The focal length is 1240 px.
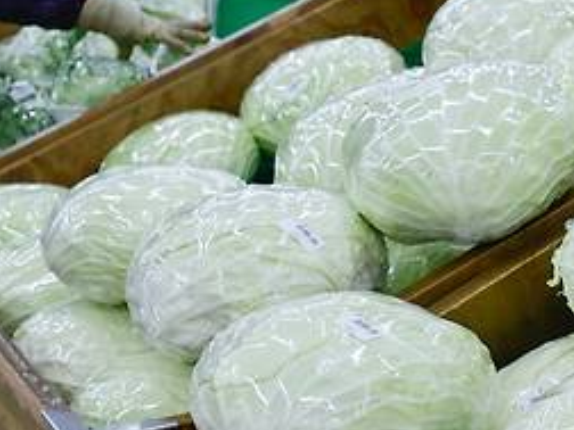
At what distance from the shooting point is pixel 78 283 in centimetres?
190

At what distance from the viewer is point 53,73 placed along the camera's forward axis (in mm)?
3503

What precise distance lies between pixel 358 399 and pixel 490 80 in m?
0.54

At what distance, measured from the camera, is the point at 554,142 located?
1.55 m

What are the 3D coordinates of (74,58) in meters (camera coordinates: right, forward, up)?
(-0.56, 3.39, 0.42)

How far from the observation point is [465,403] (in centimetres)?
129

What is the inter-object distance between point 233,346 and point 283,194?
0.36 metres

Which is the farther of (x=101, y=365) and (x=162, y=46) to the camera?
(x=162, y=46)

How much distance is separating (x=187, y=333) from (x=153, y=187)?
1.32 feet

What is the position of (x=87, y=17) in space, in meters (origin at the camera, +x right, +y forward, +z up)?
(-0.42, 2.72, 0.42)

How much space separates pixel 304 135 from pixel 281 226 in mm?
394

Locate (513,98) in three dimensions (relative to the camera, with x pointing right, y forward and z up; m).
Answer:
(0.29, 1.55, 0.15)

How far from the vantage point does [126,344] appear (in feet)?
5.94

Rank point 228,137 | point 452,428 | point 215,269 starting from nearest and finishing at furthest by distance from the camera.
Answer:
point 452,428, point 215,269, point 228,137

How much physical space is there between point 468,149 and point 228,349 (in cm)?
40

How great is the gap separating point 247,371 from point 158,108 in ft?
4.54

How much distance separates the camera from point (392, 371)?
1261 mm

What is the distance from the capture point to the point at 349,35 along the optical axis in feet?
8.43

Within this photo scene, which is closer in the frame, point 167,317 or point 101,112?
point 167,317

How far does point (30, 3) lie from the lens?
2666 millimetres

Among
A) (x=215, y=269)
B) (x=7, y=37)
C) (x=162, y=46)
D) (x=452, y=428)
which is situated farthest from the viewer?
(x=7, y=37)

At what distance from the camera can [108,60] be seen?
335cm

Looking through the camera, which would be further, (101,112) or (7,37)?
(7,37)
